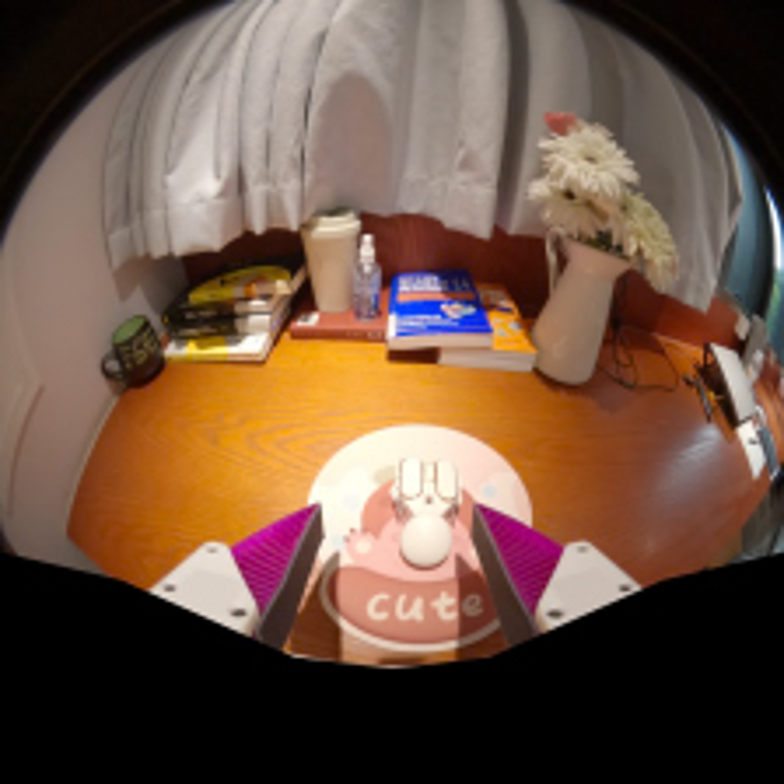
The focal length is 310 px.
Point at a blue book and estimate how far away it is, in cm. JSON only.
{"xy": [425, 309], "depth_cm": 45.4}
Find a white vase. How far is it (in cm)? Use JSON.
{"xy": [568, 337], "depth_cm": 38.4}
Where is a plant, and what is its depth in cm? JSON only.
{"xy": [586, 190], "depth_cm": 19.8}
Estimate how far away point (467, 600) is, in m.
0.209
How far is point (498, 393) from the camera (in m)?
0.406
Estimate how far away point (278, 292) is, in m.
0.429
